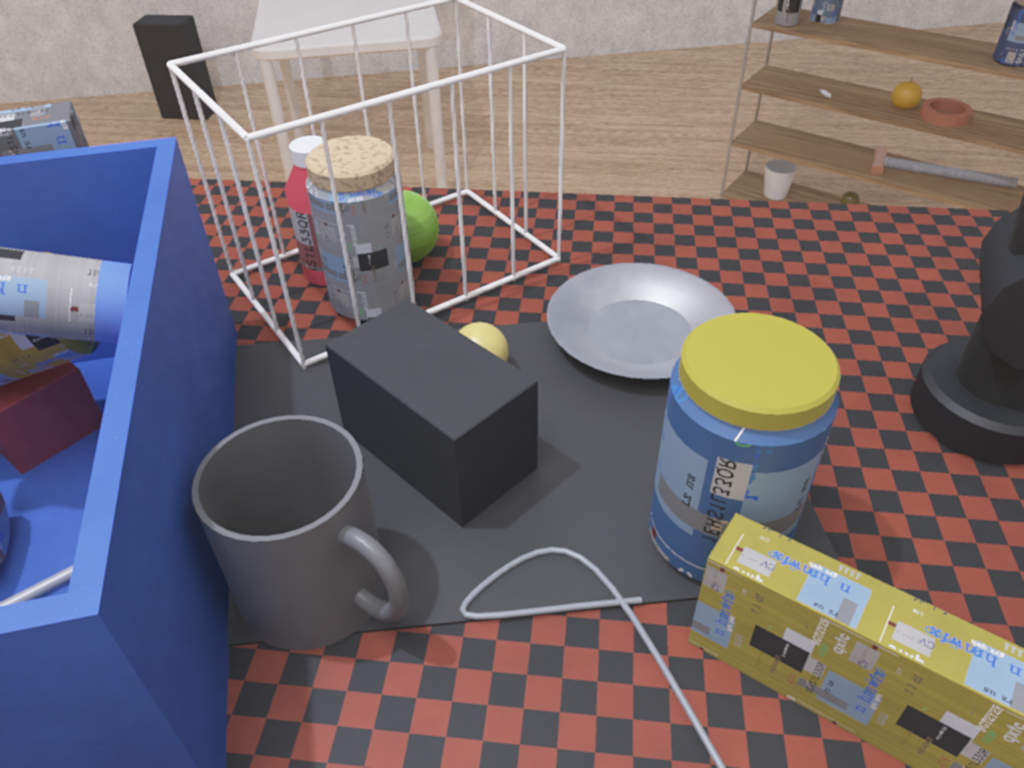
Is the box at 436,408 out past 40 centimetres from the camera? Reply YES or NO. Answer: YES
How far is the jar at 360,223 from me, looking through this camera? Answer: 60.3 centimetres
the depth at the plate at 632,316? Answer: 66.3 centimetres
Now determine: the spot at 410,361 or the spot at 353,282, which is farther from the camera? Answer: the spot at 353,282
